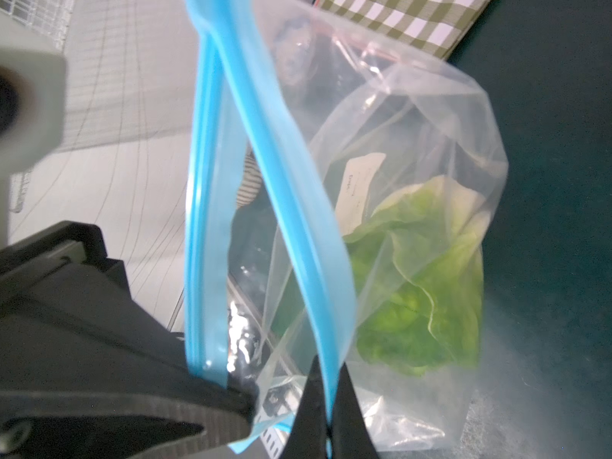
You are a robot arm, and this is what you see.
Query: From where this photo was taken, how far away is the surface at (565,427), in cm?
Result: Its depth is about 21.7 cm.
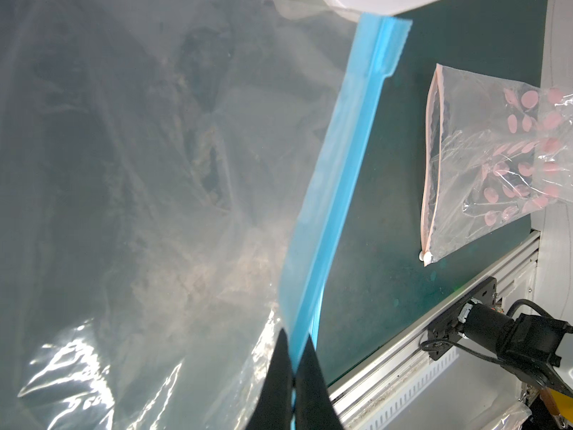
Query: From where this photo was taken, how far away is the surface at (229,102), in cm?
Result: Its depth is about 20.1 cm.
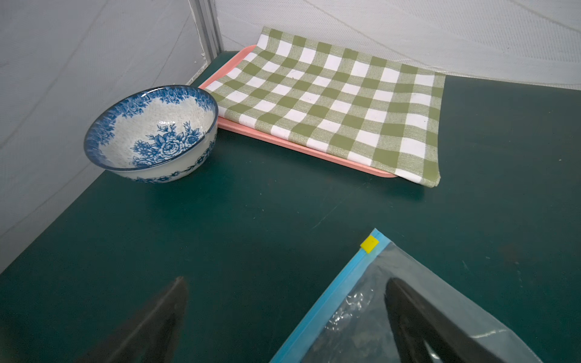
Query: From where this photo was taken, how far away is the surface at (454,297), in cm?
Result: Its depth is about 15.0 cm.
